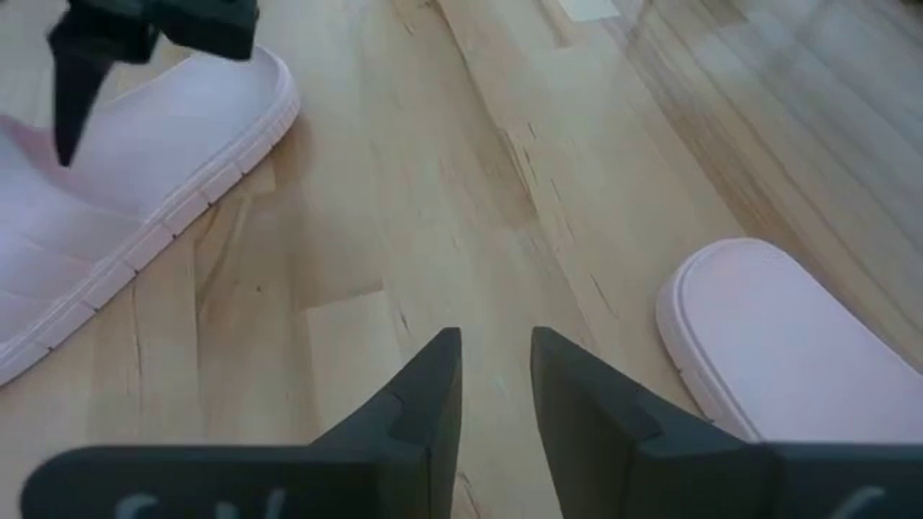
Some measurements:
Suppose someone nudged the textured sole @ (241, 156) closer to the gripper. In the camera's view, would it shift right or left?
right

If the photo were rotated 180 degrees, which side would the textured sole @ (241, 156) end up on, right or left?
right

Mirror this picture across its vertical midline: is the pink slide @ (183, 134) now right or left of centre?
right

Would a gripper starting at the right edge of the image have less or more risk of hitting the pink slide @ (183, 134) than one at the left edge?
less

